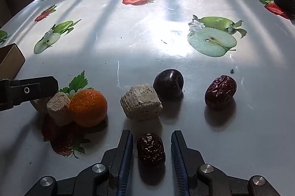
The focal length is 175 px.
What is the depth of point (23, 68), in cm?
22.7
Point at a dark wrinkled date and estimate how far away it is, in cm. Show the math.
Location: (151, 150)
Opposite edges: (137, 152), (164, 149)
Size in pixels = sqrt((164 - 137)**2 + (152 - 149)**2) = 27 px
True size ~ 1.8 cm
Distance from the camera = focal length * true size / size in pixels = 175 * 1.8 / 27 = 11.7 cm
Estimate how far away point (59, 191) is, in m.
0.060
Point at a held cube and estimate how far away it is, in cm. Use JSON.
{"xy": [58, 111], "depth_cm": 13.5}
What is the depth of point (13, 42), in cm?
31.2
